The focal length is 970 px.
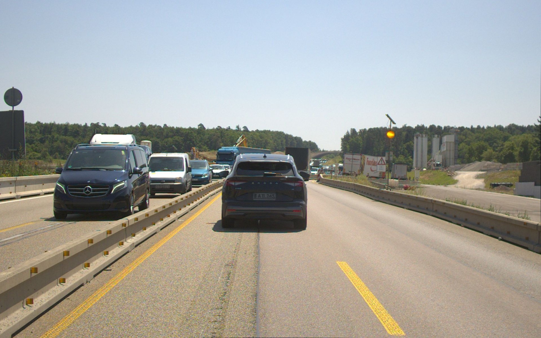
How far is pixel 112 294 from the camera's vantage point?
1066cm

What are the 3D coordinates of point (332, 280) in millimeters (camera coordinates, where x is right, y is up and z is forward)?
(789, -1428, 12049)

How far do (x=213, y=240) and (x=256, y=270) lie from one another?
4.79m

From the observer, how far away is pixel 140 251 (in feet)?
50.9

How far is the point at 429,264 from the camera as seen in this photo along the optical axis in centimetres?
1438

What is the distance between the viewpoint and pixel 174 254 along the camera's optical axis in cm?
1507

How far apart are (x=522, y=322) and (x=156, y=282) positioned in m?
4.48

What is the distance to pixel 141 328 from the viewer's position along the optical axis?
856cm

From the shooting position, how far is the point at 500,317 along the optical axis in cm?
965

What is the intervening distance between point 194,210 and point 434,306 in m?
16.9

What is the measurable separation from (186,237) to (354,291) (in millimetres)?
7599

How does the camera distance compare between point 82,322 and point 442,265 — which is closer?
point 82,322

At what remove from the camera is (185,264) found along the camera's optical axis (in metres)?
13.6

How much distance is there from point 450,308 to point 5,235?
11.3 metres

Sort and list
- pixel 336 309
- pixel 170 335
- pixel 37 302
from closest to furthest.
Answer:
pixel 170 335, pixel 37 302, pixel 336 309

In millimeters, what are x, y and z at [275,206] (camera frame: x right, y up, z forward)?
(144, -798, 19103)

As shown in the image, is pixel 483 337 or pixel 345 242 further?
pixel 345 242

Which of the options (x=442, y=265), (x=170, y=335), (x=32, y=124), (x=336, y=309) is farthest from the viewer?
(x=32, y=124)

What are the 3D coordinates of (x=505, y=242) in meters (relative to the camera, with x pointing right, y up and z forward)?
(4.83, -1.55, 19.67)

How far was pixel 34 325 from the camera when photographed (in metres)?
8.36

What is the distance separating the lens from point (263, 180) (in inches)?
754

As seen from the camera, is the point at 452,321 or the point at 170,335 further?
the point at 452,321

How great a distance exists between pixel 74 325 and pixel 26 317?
0.47 meters
